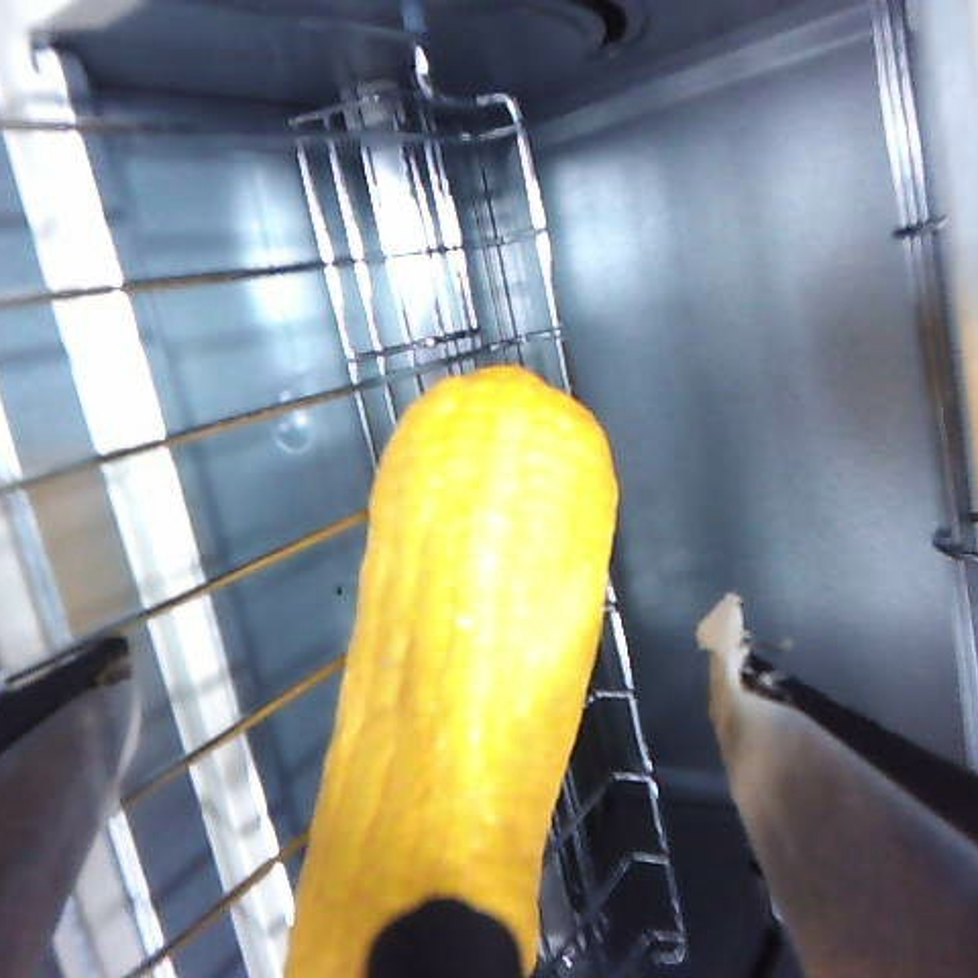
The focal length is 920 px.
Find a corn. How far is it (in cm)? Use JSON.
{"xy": [477, 655], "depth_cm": 14.3}
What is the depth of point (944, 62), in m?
0.128
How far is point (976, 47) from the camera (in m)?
0.121
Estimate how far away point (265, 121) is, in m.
0.239
